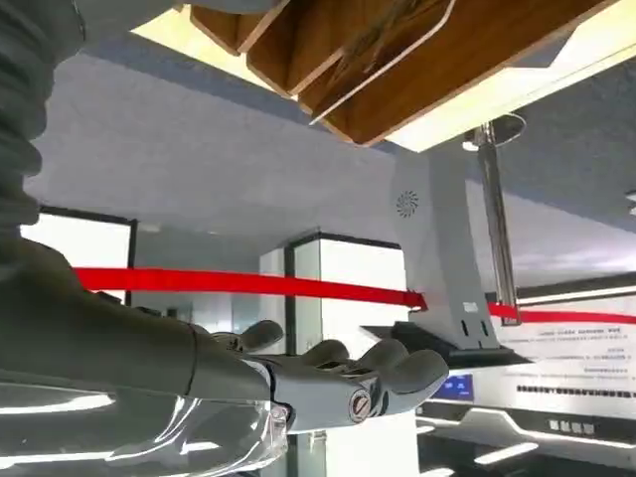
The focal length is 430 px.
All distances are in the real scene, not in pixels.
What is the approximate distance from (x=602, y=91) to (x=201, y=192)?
2.10m

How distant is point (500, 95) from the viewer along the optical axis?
1.261 ft

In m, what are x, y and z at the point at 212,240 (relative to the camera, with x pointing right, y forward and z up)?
(-0.889, 3.659, -0.021)

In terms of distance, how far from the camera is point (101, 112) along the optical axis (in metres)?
1.79

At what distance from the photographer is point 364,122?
182 mm

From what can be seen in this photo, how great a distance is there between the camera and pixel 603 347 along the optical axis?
246.38 inches

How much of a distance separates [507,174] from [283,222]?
156.7cm

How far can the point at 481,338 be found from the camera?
1248mm

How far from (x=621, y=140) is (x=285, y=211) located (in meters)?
1.97

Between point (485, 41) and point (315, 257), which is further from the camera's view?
point (315, 257)

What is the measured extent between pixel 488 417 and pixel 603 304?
9.120 feet

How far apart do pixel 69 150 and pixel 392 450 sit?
3.04 meters

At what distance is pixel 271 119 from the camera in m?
1.86

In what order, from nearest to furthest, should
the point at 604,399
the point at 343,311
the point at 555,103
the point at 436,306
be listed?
the point at 436,306
the point at 555,103
the point at 343,311
the point at 604,399

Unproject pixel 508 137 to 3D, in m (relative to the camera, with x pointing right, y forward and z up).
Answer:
(0.876, 1.952, 0.465)

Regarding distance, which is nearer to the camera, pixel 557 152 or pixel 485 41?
pixel 485 41

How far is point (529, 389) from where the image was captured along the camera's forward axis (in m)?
7.00

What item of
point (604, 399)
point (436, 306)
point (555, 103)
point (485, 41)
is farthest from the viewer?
point (604, 399)

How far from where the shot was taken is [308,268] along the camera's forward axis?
3.57 metres

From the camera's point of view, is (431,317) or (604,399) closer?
(431,317)

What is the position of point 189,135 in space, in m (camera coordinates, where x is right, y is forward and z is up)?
(-0.581, 1.967, 0.466)

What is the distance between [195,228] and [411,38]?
3305 millimetres

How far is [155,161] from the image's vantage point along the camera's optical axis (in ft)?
7.24
